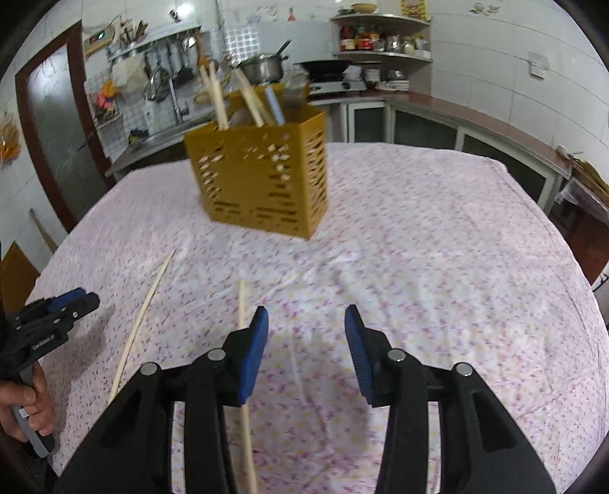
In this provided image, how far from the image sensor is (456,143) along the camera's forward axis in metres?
0.863

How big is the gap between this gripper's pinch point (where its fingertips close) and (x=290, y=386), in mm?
71

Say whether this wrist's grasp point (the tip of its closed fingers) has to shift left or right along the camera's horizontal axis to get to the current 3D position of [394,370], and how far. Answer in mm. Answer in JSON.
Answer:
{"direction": "right", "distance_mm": 30}

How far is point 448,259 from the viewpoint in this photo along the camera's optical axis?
0.222 m

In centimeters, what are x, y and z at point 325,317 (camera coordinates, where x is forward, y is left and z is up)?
(19.5, -1.7, -5.8)

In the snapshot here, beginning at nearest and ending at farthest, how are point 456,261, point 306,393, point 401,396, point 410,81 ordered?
point 401,396, point 306,393, point 456,261, point 410,81

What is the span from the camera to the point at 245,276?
0.235m

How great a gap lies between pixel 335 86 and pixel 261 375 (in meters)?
1.335

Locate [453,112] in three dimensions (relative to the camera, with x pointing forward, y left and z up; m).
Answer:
(0.857, -0.755, 0.697)

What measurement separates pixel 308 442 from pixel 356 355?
0.310 ft

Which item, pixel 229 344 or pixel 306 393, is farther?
pixel 306 393

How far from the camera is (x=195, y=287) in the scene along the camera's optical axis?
228mm

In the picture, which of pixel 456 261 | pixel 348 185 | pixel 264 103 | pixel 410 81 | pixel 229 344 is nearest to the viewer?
pixel 229 344

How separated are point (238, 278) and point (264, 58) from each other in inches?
46.77

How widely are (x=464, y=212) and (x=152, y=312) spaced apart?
418mm

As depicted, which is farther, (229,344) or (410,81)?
(410,81)

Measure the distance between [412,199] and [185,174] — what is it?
0.454 meters

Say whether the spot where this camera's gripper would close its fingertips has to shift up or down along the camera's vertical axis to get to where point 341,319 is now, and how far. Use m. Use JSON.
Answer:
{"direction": "down", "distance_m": 0.023}

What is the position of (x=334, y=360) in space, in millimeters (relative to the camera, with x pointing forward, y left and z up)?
(166, -23, -86)

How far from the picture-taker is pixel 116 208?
39.1 centimetres

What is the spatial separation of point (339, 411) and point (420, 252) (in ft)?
0.593

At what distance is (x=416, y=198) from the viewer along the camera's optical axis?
0.310 metres

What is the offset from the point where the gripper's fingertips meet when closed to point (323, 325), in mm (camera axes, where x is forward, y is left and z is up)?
(61, -15, -27)

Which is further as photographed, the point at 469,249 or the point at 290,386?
the point at 469,249

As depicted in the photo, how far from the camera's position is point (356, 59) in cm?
133.4

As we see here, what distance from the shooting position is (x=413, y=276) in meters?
0.214

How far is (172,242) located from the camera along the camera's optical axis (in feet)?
0.936
